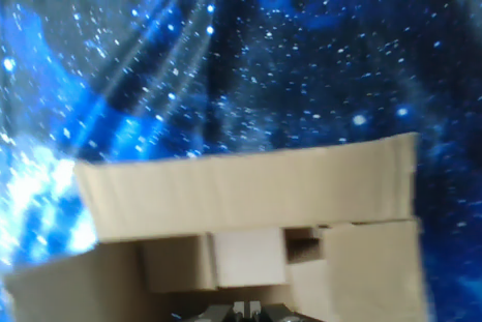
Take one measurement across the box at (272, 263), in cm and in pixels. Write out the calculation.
Actual size ≈ 25.0 cm
Edges: (5, 283), (419, 253)
Size in the image = √((419 - 5)² + (283 - 253)²) = 415 px
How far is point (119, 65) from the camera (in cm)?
43.3
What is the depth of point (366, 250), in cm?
28.9
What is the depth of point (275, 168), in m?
0.269
